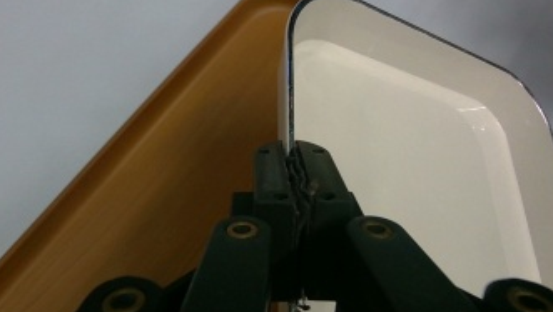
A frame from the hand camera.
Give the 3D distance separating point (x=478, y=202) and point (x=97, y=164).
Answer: 20.5 cm.
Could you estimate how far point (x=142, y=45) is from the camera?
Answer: 20.8 cm.
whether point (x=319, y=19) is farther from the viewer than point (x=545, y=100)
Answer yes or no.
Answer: No.
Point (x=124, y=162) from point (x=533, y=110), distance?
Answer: 23.0 cm.
